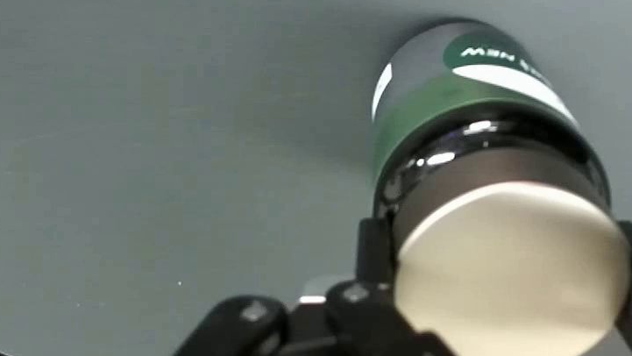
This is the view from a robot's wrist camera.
camera range to pixel (211, 33) (cm):
25
pixel (49, 323) distance from lens (cm):
33
lens-to-pixel (263, 321) distance (cm):
11
pixel (28, 119) / pixel (263, 321) distance (cm):
20
pixel (410, 92) depth from viewpoint (cm):
19
straight-line distance pixel (308, 221) to pixel (75, 190) (cm):
10
sensor-to-pixel (75, 190) distance (cm):
29
distance from pixel (49, 323) to pixel (211, 33) (cm):
17
